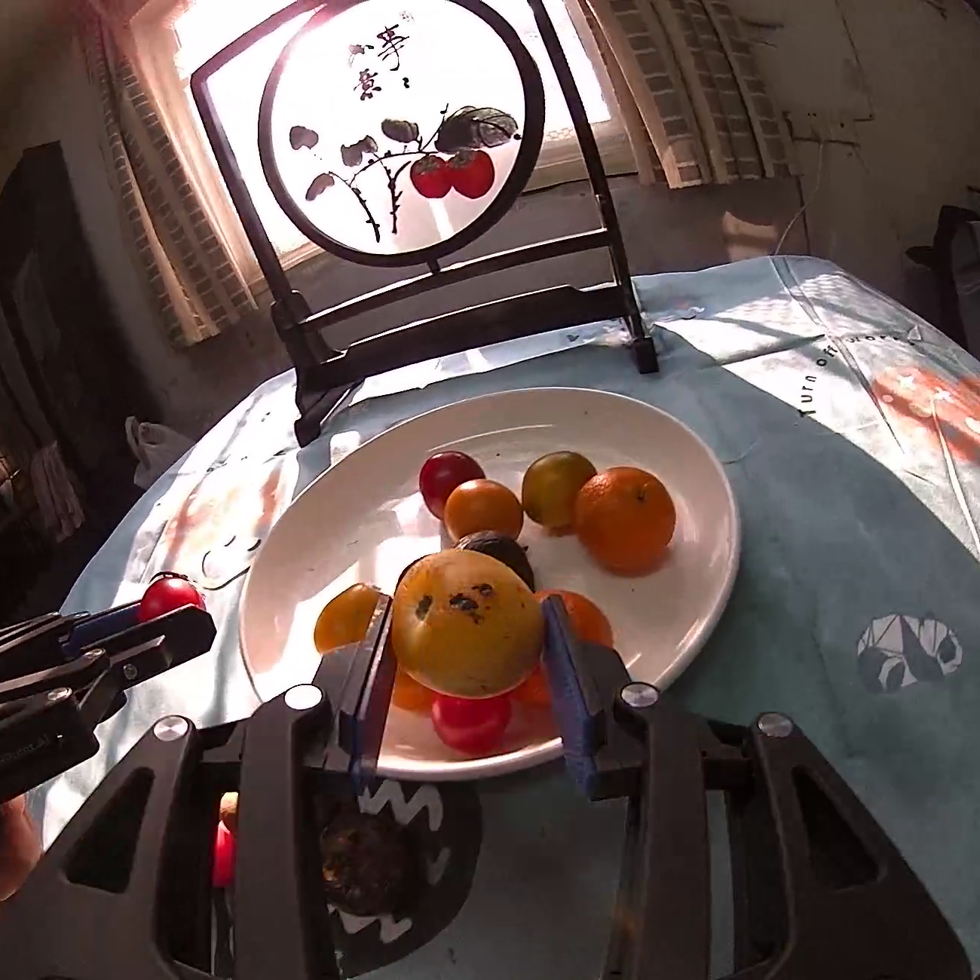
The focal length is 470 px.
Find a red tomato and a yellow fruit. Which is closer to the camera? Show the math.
Red tomato: pixel (443, 471), depth: about 25.6 cm
Yellow fruit: pixel (464, 617), depth: about 10.0 cm
Compare the depths: 10.0 < 25.6
Answer: yellow fruit
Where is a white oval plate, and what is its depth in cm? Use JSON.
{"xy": [359, 522], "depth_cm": 29.7}
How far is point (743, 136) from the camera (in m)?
0.55
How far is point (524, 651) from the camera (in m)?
0.10
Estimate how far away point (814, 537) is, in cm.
16.7
